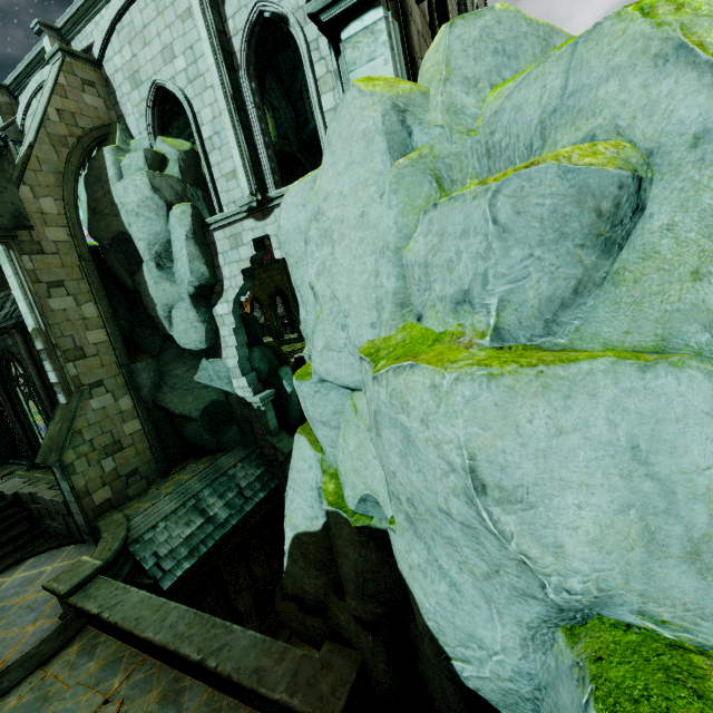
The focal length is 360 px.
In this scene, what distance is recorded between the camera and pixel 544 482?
206 cm

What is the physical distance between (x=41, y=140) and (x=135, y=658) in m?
14.2

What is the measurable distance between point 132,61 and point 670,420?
56.2 feet

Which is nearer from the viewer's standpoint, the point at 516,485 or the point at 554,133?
the point at 516,485

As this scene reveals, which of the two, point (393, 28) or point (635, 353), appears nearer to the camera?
point (635, 353)

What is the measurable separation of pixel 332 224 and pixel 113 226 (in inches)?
452

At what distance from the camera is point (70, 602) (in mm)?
7977

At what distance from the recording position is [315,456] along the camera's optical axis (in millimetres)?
5832

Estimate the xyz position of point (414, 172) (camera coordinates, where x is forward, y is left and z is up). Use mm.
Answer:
(3682, -604, 1904)

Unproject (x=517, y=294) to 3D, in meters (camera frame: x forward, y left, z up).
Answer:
(2.42, -1.09, 0.42)

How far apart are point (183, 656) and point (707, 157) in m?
8.96

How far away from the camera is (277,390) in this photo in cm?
1519

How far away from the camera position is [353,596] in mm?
5340

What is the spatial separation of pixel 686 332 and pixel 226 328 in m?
13.2

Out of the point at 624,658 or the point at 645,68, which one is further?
the point at 645,68

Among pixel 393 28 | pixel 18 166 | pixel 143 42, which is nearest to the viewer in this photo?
pixel 393 28

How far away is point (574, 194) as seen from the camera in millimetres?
2150

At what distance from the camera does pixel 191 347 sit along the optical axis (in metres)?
13.3

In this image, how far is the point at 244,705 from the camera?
19.0 feet

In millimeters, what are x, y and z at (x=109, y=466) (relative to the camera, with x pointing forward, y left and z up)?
(11750, 8133, -3617)

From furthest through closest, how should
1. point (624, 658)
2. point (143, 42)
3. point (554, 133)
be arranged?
point (143, 42) > point (554, 133) > point (624, 658)

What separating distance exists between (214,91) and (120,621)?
552 inches

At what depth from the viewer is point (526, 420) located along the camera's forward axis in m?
2.04
